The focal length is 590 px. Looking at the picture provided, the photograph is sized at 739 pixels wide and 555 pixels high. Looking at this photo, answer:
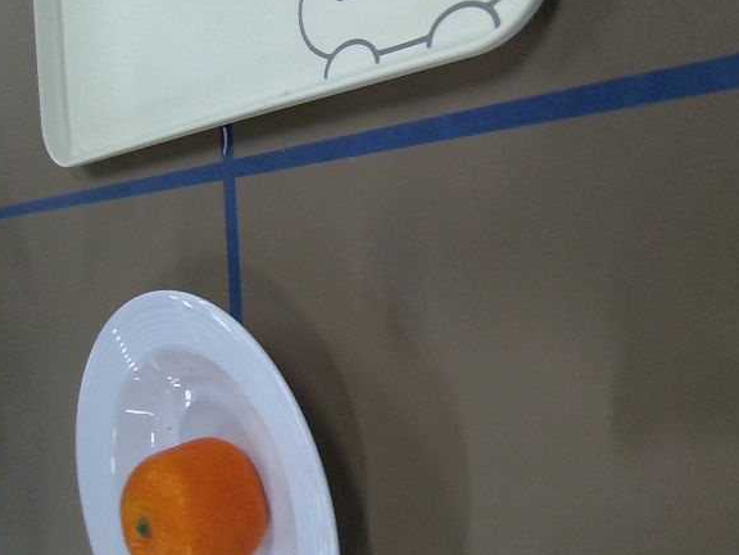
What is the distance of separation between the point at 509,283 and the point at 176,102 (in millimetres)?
227

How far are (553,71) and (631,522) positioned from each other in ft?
0.517

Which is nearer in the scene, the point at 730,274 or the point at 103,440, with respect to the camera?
the point at 730,274

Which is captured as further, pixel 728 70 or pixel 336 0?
pixel 336 0

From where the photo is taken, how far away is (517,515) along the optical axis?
0.741ft

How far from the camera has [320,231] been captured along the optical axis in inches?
11.11

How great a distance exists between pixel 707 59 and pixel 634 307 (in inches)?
3.12

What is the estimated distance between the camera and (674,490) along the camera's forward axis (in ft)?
0.625

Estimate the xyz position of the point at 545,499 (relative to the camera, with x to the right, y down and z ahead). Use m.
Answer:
(0.065, 0.082, 0.218)

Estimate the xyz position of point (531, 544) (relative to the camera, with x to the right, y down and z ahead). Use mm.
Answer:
(61, 101, 223)

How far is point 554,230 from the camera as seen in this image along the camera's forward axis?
211 mm

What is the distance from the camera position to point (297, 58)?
28.3cm

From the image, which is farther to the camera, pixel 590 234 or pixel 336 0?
pixel 336 0

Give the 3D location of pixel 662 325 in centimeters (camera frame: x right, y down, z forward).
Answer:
(9.5, 1.6, 19.0)

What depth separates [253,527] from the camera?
289mm

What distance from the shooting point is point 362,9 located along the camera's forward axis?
25.8 cm

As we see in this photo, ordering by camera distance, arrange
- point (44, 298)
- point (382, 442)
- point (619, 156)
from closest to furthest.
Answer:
point (619, 156), point (382, 442), point (44, 298)

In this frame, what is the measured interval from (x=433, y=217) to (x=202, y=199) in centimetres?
15.5

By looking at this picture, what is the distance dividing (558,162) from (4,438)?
1.817 ft

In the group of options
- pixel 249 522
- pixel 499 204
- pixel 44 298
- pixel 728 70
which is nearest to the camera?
pixel 728 70

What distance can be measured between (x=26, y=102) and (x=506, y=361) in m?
0.442

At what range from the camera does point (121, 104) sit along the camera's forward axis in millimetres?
379

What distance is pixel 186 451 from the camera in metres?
0.298
